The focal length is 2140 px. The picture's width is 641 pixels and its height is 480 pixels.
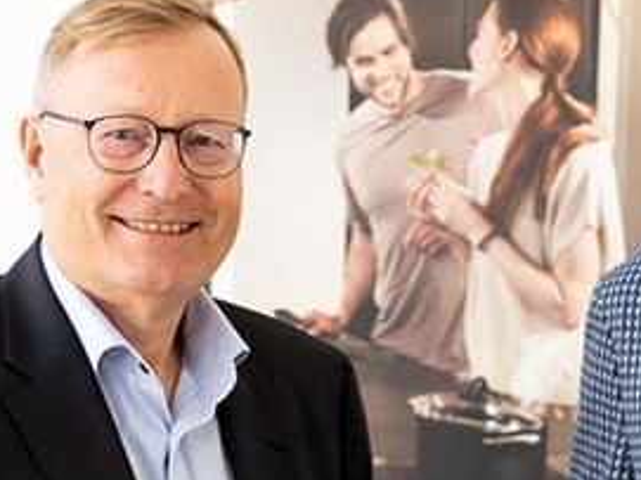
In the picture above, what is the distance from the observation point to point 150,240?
1797mm

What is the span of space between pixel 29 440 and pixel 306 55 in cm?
116

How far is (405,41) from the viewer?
2.77 meters

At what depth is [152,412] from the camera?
1.84 metres

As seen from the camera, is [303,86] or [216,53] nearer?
[216,53]

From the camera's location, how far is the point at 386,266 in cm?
278

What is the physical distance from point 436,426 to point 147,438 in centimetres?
99

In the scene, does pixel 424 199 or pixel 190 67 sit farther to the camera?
pixel 424 199

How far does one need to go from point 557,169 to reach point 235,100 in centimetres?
94

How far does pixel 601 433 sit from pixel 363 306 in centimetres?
84

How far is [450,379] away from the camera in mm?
2764

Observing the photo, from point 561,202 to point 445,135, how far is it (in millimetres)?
172

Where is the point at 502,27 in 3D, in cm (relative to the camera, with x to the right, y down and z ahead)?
(23, -27, 274)

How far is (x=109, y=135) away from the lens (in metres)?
1.80

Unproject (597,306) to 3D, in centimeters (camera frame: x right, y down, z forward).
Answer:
(26, 6, 202)

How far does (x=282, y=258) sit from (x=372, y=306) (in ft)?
0.45

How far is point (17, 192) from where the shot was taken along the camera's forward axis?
721 centimetres

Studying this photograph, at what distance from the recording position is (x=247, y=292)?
2863 mm

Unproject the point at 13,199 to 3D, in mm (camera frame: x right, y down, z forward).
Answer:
(-1020, -132, 7252)

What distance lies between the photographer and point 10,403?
175cm

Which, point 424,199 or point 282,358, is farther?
point 424,199
